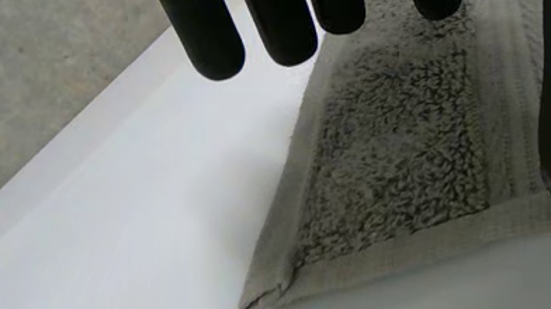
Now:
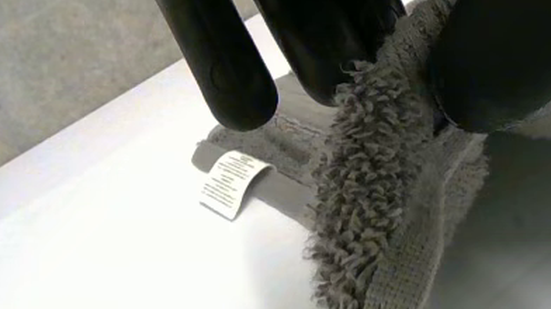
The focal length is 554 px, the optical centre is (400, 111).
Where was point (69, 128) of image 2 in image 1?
[53, 141]
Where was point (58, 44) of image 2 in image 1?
[11, 32]
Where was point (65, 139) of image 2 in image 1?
[54, 148]
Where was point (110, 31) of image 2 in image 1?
[75, 4]
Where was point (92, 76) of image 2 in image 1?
[65, 68]
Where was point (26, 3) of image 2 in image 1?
out of view
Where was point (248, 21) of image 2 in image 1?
out of view
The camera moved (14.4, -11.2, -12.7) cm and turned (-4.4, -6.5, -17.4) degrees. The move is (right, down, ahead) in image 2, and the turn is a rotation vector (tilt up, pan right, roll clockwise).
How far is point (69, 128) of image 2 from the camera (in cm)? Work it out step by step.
In image 1: (53, 141)
Lens distortion: small
Without the rotation = (53, 141) rotated by (4.4, 6.5, 17.4) degrees = (145, 8)
Disparity in y = 8 - 128 = -120 px
Pixels from centre = 8 - 111 = -103 px
Depth = (focal length * move down - pixels from centre * move ahead) / disparity = (554 * (-11.2) - (-103) * (-12.7)) / (-120) = (-6204.8 - 1308.1) / (-120) = -7512.9 / (-120) = 62.6 cm
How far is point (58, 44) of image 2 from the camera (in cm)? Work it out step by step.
In image 1: (11, 32)
Lens distortion: too large to triangulate
Estimated depth ~ 60.0 cm
